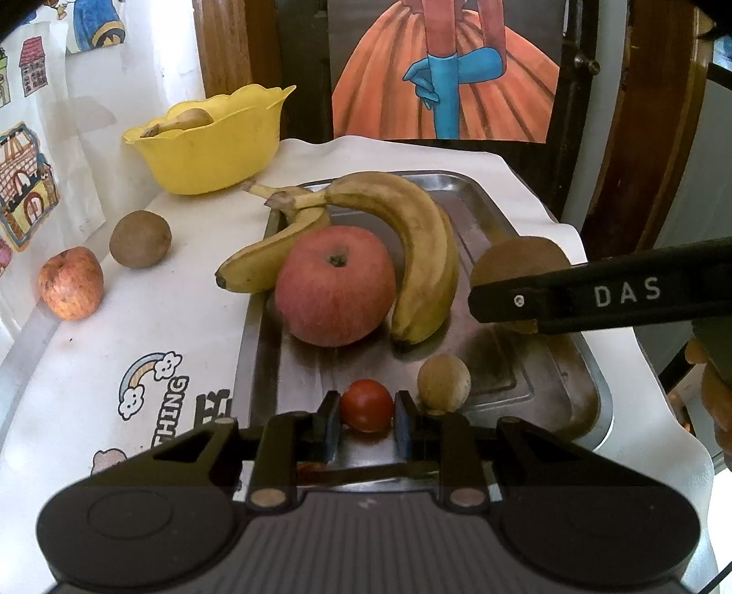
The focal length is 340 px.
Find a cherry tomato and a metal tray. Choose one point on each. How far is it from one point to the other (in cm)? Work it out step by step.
Cherry tomato: pixel (367, 405), depth ≈ 14.5 cm
Metal tray: pixel (545, 380), depth ≈ 18.0 cm
Gap across the image ≈ 10.5 cm
Depth gap = 18.0 − 14.5 = 3.5 cm
Distance = √(gap across the image² + depth gap²) = √(10.5² + 3.5²) = 11.1 cm
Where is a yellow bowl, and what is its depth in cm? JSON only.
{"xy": [209, 157], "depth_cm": 30.1}
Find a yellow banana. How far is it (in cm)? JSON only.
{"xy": [252, 269], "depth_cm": 19.6}
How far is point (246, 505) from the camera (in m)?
0.055
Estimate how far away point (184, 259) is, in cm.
27.2
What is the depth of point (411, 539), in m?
0.046
